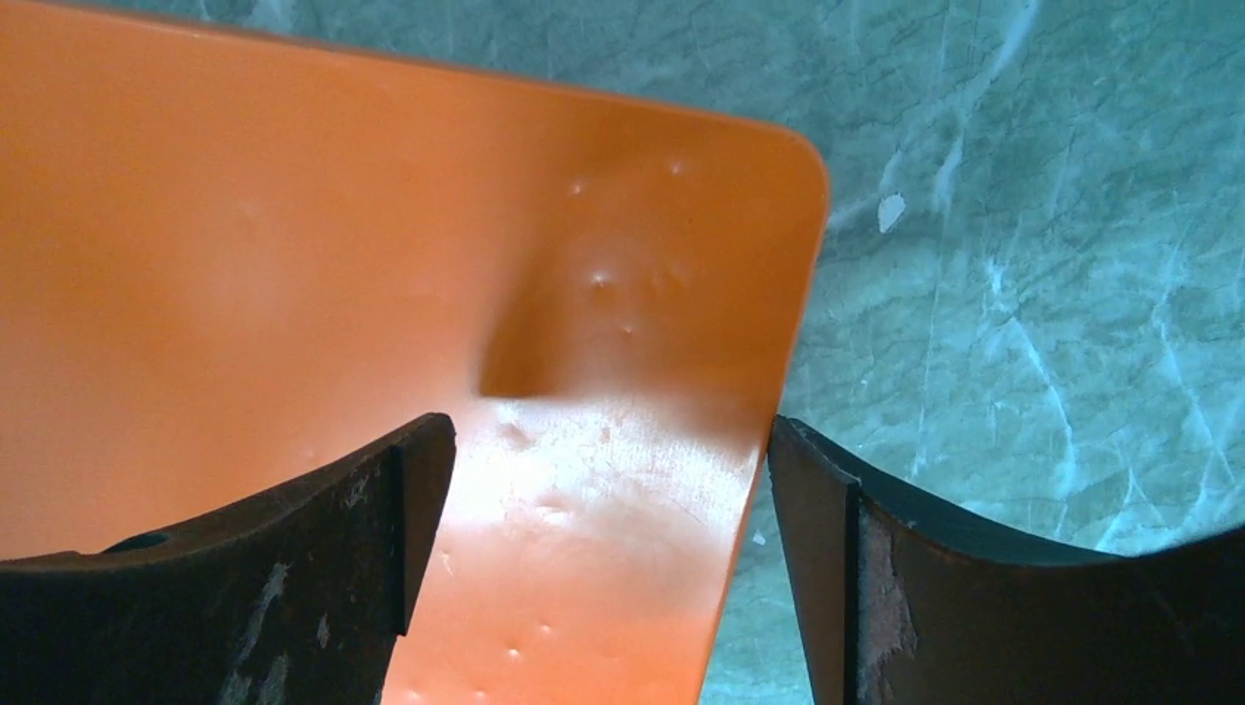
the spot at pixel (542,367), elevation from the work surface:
0.067 m
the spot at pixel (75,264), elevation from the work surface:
0.075 m
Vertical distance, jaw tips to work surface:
0.073 m
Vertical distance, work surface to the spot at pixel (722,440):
0.067 m
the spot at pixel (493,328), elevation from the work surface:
0.068 m
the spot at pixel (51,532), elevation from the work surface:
0.077 m
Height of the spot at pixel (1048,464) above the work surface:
0.000 m
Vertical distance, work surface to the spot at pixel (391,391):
0.069 m
